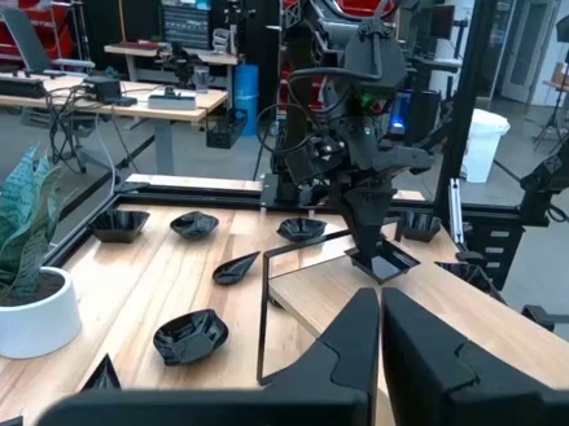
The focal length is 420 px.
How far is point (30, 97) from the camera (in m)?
1.885
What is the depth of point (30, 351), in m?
0.497
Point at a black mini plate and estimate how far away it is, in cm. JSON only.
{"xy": [116, 225], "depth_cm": 77.6}
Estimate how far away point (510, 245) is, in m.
1.035
